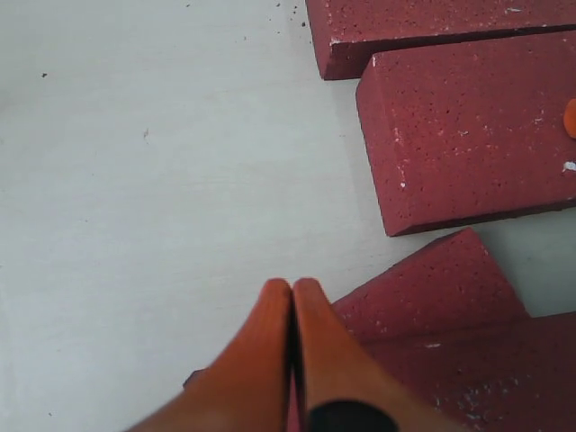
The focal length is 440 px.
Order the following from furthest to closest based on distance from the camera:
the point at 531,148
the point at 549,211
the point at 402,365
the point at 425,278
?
1. the point at 549,211
2. the point at 531,148
3. the point at 425,278
4. the point at 402,365

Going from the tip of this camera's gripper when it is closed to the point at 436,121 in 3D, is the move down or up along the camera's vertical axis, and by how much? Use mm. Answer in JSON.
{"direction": "up", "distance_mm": 79}

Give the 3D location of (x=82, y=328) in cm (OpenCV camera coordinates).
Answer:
(-12.7, 8.3, 27.8)

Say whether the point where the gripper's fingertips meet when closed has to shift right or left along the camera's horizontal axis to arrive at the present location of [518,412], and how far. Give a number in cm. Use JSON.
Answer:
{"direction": "right", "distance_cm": 10.0}

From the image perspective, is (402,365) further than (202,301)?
No

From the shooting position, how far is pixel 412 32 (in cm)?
30.0

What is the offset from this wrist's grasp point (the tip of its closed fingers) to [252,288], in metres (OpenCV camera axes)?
(-0.024, 0.029, 0.174)

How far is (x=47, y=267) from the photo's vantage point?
28.5 cm

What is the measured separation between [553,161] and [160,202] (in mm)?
257

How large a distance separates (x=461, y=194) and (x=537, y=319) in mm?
79

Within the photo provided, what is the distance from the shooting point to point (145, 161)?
30.9cm

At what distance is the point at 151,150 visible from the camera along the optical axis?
31.2 centimetres

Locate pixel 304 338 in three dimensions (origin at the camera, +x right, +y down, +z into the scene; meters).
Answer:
(0.003, 0.027, 0.085)

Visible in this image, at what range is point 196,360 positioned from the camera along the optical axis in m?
0.279

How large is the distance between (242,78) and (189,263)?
0.141 m

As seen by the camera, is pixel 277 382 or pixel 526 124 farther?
pixel 526 124

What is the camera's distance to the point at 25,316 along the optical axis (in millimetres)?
277

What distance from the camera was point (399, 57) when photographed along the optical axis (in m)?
0.294

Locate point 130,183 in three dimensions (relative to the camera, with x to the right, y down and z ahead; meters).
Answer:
(-0.107, -0.009, 0.304)

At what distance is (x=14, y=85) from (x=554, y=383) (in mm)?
370

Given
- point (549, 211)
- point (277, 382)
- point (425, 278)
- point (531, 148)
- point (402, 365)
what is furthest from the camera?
point (549, 211)

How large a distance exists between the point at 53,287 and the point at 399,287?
21.3 cm

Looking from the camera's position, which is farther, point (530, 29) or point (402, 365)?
point (530, 29)

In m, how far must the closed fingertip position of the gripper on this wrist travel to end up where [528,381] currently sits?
0.144

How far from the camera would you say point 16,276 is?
0.282 meters

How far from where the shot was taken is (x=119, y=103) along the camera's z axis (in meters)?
0.319

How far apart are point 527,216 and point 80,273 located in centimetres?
31.1
